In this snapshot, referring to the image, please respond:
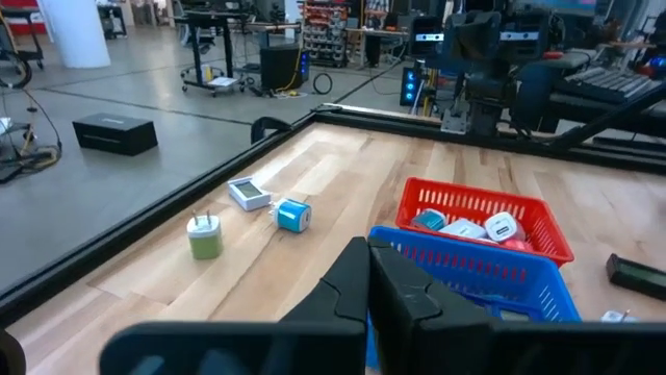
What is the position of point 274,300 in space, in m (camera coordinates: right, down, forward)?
(-0.055, 0.098, 0.300)

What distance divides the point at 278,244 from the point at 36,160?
2.880 m

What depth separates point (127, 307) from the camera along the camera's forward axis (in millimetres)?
283

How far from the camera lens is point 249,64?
186.51 inches

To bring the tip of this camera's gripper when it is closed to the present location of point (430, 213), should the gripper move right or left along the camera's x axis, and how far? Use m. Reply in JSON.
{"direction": "right", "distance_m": 0.096}

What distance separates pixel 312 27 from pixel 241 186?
4.954m

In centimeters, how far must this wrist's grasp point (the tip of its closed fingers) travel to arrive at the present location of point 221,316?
21.9

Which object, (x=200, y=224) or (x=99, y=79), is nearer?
(x=200, y=224)

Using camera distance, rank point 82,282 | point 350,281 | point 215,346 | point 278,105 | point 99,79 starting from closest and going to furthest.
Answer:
point 215,346 → point 350,281 → point 82,282 → point 278,105 → point 99,79

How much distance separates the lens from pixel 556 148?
64.6 cm

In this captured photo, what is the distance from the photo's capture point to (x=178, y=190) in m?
0.431

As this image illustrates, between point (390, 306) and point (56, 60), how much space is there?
6663 millimetres

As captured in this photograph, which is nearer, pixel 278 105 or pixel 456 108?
pixel 456 108

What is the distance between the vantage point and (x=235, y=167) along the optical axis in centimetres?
51.9

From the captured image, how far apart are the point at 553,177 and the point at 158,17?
684.9cm

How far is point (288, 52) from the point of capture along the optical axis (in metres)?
4.246

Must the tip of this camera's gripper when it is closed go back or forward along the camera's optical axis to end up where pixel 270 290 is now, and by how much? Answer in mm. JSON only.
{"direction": "forward", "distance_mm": 200}

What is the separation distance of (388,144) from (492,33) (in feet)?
0.896

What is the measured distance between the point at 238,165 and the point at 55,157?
8.829 ft

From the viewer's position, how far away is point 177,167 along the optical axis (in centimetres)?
240.6

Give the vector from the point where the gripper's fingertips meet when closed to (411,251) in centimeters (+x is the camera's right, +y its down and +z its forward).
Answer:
(5.7, 3.5, 19.2)

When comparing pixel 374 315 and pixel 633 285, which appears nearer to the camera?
pixel 374 315

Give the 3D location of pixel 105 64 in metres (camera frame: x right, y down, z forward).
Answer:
(-3.346, -1.836, 4.841)

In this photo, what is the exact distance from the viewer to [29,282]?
28.2 cm

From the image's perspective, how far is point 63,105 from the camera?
3.493m

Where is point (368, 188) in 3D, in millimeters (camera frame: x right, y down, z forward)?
(49, -4, 501)

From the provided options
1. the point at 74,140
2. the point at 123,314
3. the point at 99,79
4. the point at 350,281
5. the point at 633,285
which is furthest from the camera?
the point at 99,79
